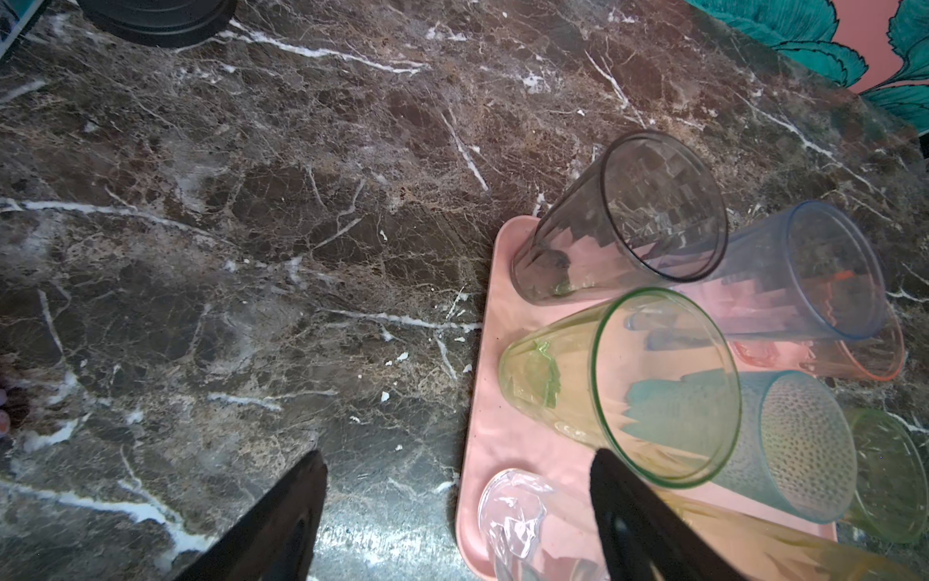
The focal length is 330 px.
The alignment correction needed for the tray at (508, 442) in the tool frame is 46 mm right and 140 mm down.
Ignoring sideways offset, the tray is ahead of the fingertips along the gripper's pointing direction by 120 mm.
